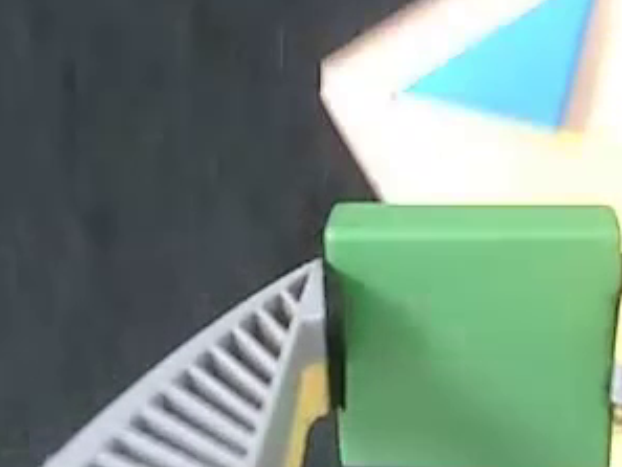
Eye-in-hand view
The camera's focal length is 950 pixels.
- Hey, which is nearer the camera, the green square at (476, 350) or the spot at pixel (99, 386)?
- The green square at (476, 350) is closest.
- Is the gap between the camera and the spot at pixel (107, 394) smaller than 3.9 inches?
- no
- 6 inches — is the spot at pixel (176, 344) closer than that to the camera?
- no
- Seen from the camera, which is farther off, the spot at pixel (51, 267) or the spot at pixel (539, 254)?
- Farther: the spot at pixel (51, 267)
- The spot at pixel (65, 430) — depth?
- It's about 8.1 inches away.
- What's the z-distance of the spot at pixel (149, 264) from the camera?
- 8.0 inches, roughly.
